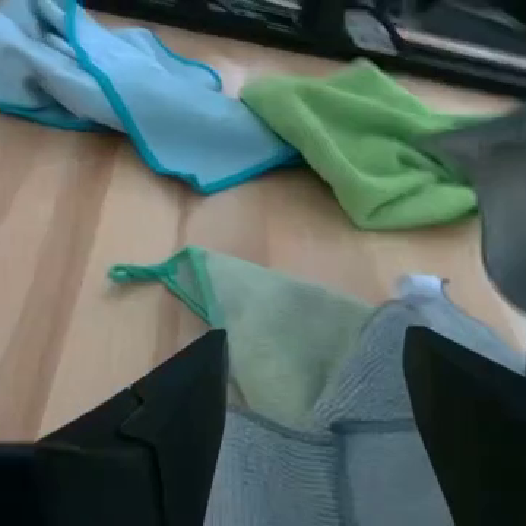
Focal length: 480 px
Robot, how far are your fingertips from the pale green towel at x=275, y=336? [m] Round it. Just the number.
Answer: 0.10
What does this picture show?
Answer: Several blue, green and grey cloths lie on a light wooden surface, with dark gripper fingers at the bottom of the view.
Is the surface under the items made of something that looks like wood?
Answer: Yes, it looks like wood.
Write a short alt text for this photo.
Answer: Black gripper fingers reach toward assorted cloths spread on a wooden tabletop.
